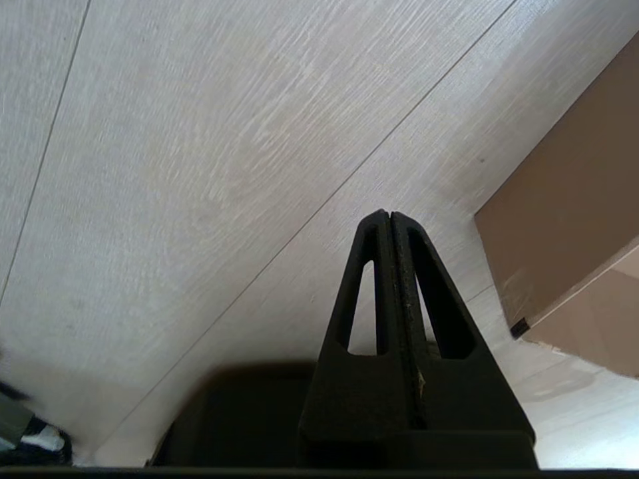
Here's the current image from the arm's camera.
**Question:** Does this frame include the shoebox? (yes/no)
**Answer:** yes

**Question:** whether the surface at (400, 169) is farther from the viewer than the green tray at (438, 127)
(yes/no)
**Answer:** green tray not visible

